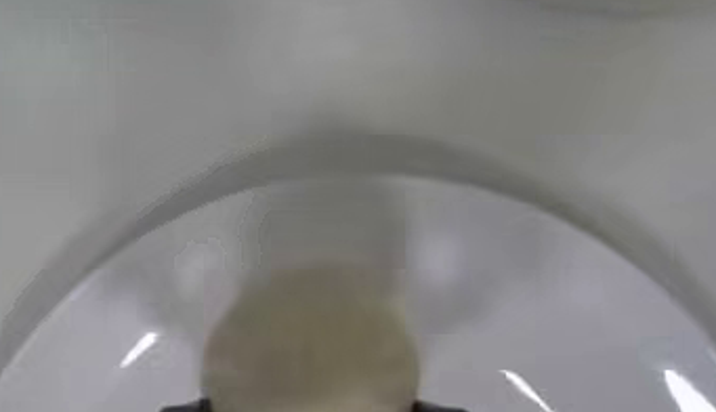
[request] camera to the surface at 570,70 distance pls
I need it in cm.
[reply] 30.2
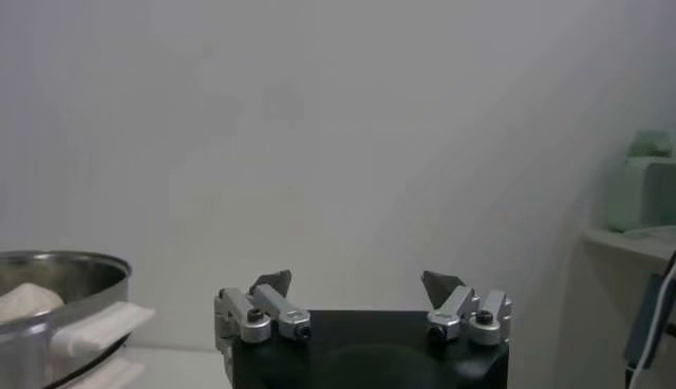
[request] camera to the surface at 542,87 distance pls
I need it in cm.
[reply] 62.7
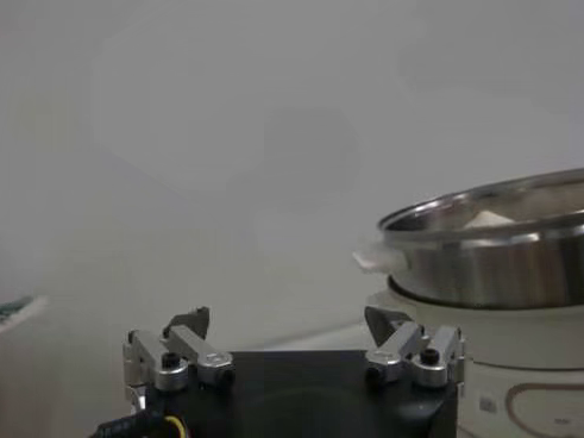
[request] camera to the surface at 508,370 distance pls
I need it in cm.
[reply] 34.1
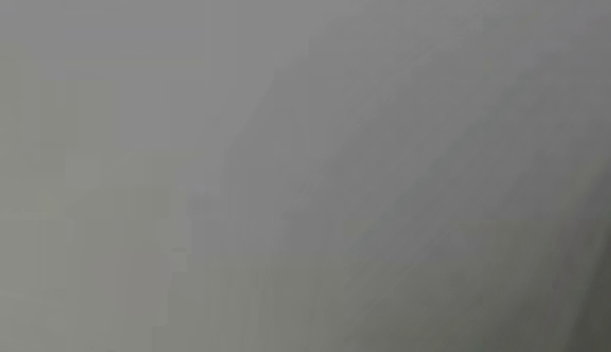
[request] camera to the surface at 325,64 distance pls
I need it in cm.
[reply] 65.4
